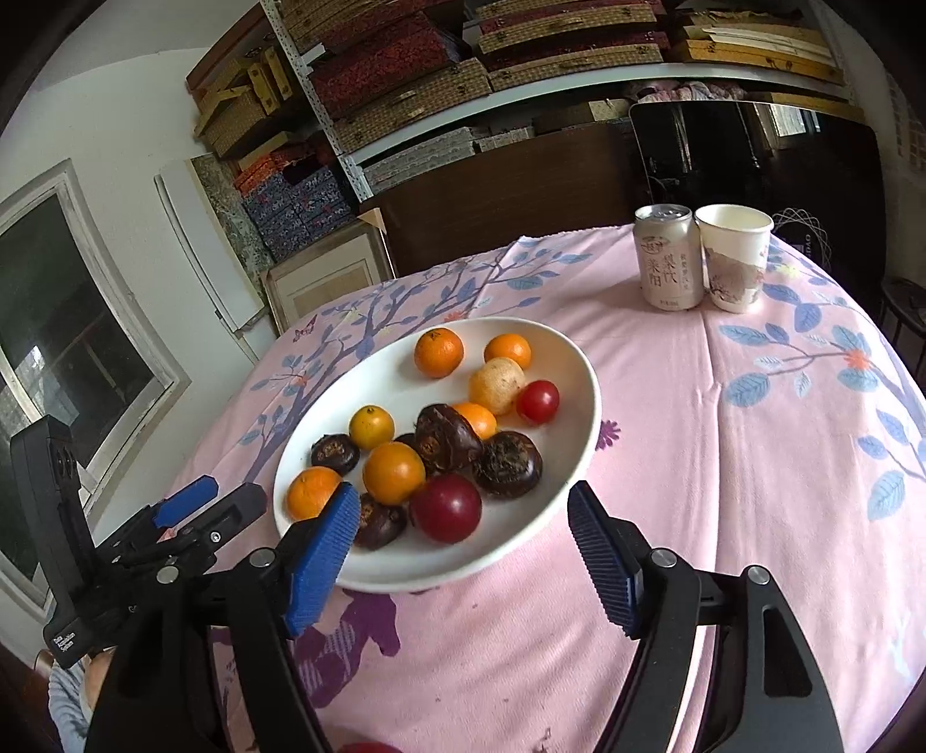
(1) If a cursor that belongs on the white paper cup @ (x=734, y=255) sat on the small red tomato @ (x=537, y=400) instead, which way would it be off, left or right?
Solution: Left
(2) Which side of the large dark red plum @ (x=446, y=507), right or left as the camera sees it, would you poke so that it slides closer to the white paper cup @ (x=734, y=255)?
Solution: Left
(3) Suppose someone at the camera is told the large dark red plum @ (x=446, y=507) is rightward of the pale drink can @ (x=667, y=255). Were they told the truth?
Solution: No
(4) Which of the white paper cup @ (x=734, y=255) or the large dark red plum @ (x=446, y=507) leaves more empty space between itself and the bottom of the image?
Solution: The white paper cup
